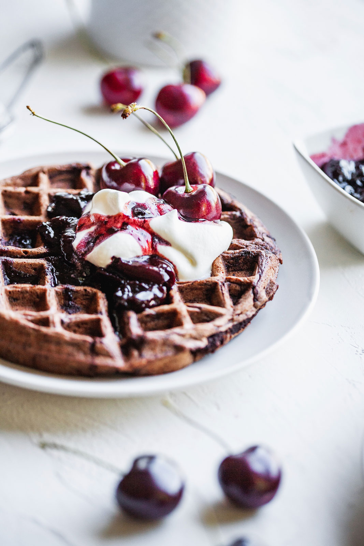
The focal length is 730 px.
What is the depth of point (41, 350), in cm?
27.1
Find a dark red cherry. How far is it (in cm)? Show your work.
Location: (145, 269)
Edges: (108, 265), (175, 273)
Size in the image = sqrt((175 - 108)^2 + (273 - 265)^2) = 67 px
Real size: about 2.7 cm
Distance from the camera = focal length * real size / size in the image = 730 * 2.7 / 67 = 29.4 cm
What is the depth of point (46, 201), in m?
0.34
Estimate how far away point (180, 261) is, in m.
0.30
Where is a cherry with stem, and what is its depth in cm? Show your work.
Location: (121, 168)
Edges: (27, 107), (159, 191)
Size in the image = sqrt((159 - 27)^2 + (191 - 107)^2) = 156 px
Real size: about 7.1 cm
Distance from the camera = focal length * real size / size in the image = 730 * 7.1 / 156 = 33.2 cm
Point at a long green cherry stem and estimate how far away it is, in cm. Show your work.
Location: (82, 133)
Edges: (27, 107), (126, 163)
Size in the image = sqrt((126 - 27)^2 + (163 - 107)^2) = 114 px
Real size: about 5.2 cm
Distance from the camera = focal length * real size / size in the image = 730 * 5.2 / 114 = 33.3 cm
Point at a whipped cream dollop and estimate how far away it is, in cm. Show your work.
Location: (148, 233)
Edges: (78, 221), (227, 248)
Size in the image = sqrt((227 - 78)^2 + (248 - 221)^2) = 151 px
Real size: about 6.2 cm
Distance from the camera = focal length * real size / size in the image = 730 * 6.2 / 151 = 30.0 cm
